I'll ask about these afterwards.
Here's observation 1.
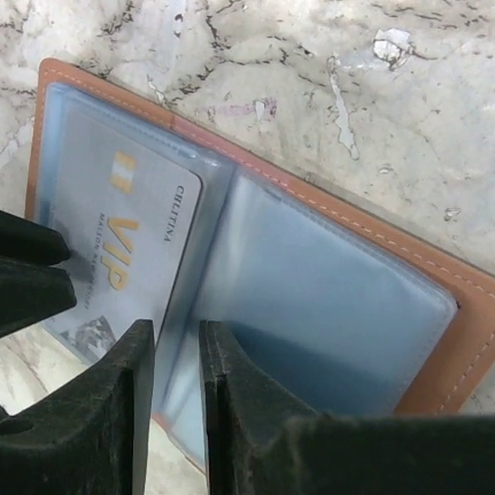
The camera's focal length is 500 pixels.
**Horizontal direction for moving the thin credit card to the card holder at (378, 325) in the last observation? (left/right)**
right

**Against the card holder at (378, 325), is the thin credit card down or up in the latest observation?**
up

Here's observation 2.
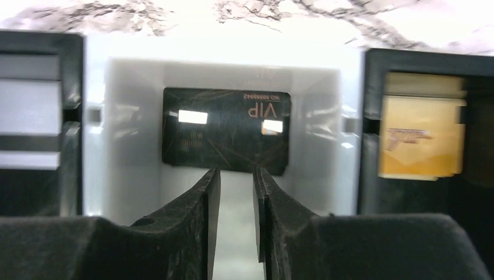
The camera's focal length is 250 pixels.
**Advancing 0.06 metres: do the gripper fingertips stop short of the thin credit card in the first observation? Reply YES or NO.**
NO.

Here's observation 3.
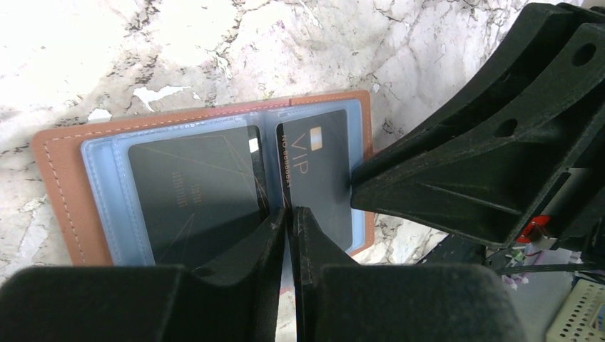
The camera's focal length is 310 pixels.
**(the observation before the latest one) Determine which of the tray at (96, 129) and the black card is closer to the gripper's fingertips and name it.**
black card

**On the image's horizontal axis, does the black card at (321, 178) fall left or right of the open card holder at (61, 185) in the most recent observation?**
right

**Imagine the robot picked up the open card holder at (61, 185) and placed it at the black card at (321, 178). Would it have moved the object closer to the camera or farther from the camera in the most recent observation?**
farther

